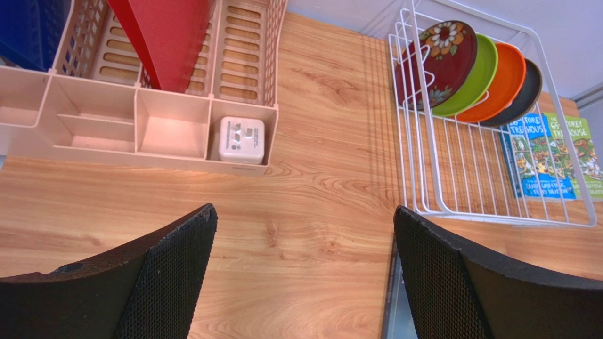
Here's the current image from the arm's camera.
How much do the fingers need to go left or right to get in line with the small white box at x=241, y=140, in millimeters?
82 millimeters to the left
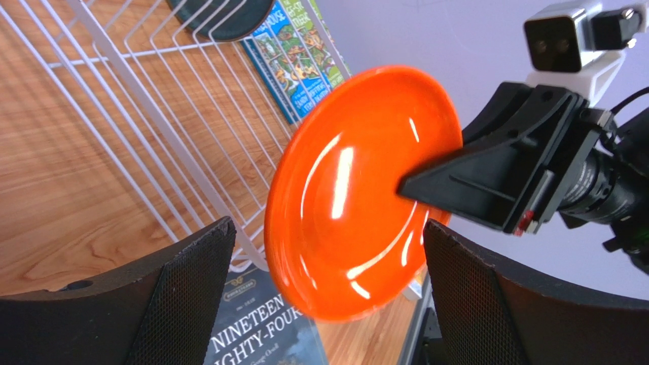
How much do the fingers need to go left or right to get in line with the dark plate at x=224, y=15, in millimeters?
124 millimeters to the left
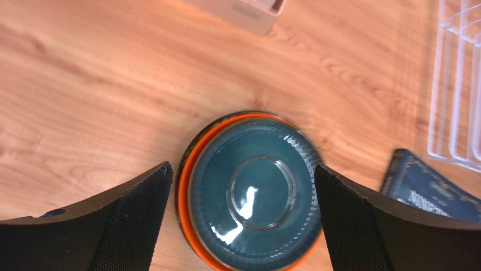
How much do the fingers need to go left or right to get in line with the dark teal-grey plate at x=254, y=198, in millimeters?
10 millimeters to the right
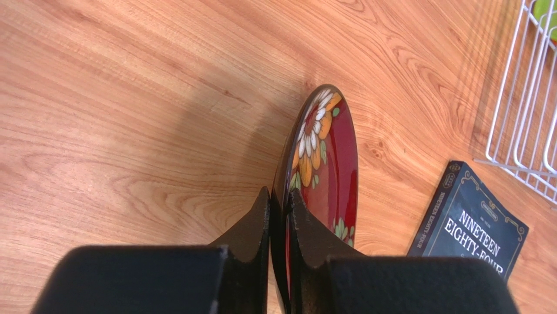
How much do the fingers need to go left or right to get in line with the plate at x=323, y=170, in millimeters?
28 millimeters to the right
